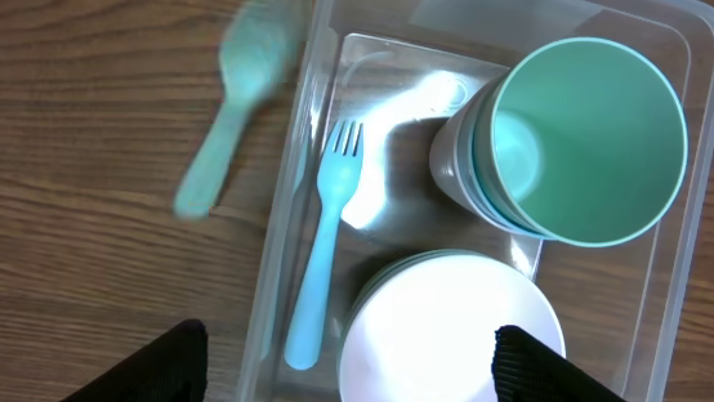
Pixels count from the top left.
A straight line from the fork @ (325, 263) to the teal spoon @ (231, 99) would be 11.8 cm long.
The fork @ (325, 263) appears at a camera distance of 25.2 cm.
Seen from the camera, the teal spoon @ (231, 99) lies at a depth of 26.1 cm.
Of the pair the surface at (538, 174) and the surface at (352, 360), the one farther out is the surface at (538, 174).
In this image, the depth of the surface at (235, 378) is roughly 26.9 cm.
